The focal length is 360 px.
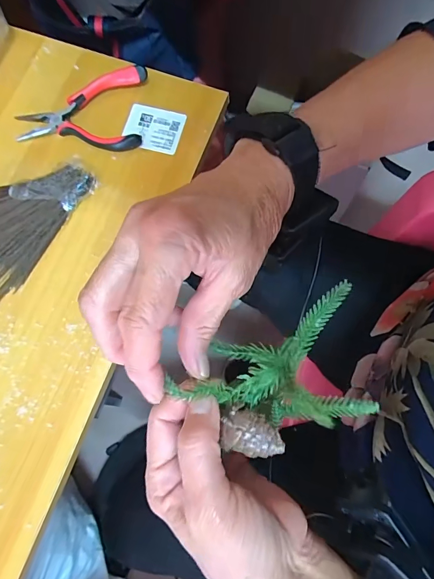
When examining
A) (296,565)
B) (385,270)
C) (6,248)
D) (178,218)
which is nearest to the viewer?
(178,218)

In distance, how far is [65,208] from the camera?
13.90 inches

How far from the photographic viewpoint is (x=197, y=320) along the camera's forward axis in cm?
18.9

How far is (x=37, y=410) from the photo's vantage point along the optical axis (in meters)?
0.316

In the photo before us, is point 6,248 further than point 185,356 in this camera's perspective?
Yes

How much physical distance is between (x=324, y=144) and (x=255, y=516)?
7.77 inches

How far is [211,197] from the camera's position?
0.172 metres

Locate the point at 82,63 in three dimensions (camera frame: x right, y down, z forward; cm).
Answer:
(-14.6, -24.7, 40.3)

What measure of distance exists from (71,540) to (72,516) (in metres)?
0.035

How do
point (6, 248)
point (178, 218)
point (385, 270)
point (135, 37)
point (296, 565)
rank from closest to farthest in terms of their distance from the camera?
point (178, 218) → point (296, 565) → point (6, 248) → point (385, 270) → point (135, 37)

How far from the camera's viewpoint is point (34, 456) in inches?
12.13

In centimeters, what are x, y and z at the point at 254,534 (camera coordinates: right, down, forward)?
(1.8, 11.5, 16.7)

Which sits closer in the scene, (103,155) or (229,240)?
(229,240)

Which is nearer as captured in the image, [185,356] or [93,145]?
[185,356]

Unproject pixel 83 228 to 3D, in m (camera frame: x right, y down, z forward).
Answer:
(-0.128, -0.059, 0.354)

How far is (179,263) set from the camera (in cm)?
16.0

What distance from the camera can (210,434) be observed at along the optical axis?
0.571ft

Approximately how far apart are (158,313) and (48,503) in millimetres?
242

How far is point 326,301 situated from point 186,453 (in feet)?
0.382

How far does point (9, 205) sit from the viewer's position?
0.353 m

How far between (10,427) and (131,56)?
56.3 centimetres

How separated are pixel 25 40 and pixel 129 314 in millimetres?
411

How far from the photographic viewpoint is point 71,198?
0.352 metres
